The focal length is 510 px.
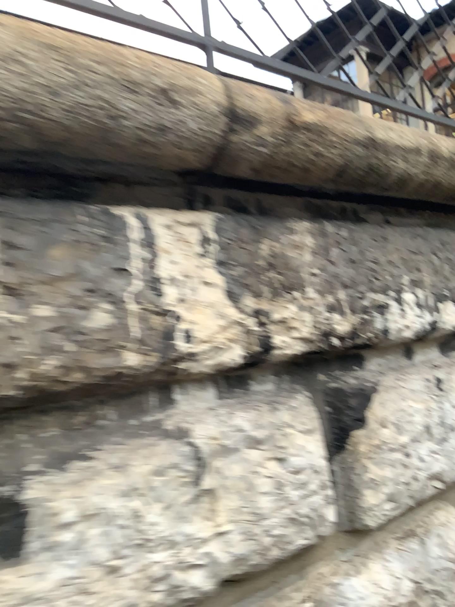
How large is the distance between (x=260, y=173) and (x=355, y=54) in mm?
736

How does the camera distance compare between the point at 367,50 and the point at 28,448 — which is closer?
the point at 28,448

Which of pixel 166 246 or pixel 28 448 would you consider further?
pixel 166 246

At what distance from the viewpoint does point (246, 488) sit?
1010 mm

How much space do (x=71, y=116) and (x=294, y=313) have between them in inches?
24.5

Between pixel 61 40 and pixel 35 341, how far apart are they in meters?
0.47

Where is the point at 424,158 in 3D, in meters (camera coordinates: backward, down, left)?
(-1.35, -0.37, -0.53)

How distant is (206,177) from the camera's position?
1161 mm

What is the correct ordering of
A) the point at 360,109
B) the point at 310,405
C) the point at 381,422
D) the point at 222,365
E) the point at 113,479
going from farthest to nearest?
the point at 360,109
the point at 381,422
the point at 310,405
the point at 222,365
the point at 113,479

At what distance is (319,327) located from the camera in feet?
3.92

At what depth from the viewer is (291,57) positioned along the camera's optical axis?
54.9 inches

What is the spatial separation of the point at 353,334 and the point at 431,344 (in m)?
0.47

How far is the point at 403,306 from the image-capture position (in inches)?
56.0

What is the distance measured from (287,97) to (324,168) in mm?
183

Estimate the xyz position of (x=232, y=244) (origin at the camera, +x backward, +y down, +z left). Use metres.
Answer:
(-1.08, -0.11, -0.01)

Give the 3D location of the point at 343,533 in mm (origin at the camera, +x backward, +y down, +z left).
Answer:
(-1274, 595, -295)

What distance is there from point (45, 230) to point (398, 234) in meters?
1.02

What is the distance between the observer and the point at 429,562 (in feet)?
4.22

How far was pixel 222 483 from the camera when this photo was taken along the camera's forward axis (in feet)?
3.23

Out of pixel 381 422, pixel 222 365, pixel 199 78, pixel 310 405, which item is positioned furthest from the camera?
pixel 381 422

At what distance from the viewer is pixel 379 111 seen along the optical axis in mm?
1540

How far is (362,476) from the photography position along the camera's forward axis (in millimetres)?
1253

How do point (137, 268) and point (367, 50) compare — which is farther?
point (367, 50)
